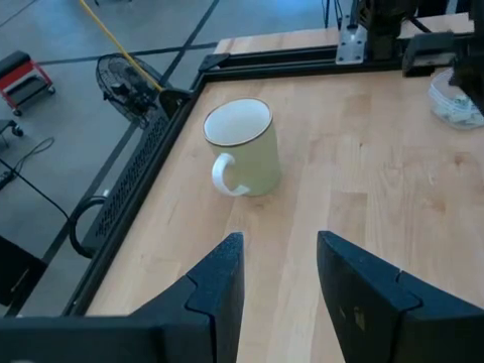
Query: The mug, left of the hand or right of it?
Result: I'd say left.
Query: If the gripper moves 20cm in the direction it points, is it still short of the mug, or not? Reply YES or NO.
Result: YES
